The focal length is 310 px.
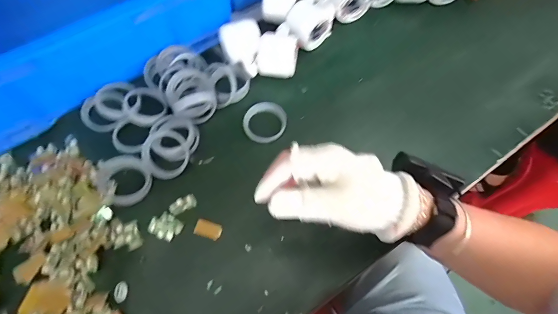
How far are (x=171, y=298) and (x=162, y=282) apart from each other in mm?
21

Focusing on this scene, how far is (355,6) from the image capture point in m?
0.517

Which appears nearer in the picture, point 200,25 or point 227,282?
point 227,282

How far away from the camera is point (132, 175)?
40.8cm

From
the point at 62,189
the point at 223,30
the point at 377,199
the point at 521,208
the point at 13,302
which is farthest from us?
the point at 521,208

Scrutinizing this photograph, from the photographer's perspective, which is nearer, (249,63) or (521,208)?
(249,63)

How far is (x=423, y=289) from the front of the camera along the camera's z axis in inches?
19.36

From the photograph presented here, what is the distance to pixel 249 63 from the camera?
47.0 cm

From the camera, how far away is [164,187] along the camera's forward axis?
406mm

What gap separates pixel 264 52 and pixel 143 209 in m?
0.277

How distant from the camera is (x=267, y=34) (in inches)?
18.37

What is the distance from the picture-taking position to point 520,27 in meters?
0.533

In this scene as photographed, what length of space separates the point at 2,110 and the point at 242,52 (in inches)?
12.65

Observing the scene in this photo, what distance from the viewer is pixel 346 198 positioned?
0.911 ft

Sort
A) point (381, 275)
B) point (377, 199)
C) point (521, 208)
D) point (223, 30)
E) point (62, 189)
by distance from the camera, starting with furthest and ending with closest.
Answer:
point (521, 208) → point (381, 275) → point (223, 30) → point (62, 189) → point (377, 199)

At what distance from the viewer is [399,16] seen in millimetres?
565

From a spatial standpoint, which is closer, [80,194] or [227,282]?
[227,282]

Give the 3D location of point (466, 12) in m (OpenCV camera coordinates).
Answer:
(0.325, -0.251, 0.541)

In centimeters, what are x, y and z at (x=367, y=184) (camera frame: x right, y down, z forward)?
(8.0, 2.5, 28.3)

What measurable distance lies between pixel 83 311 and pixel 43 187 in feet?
0.554

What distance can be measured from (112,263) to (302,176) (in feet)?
0.818

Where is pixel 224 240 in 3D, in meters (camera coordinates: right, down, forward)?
(-0.065, 0.100, 0.377)

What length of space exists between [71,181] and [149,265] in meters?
0.155
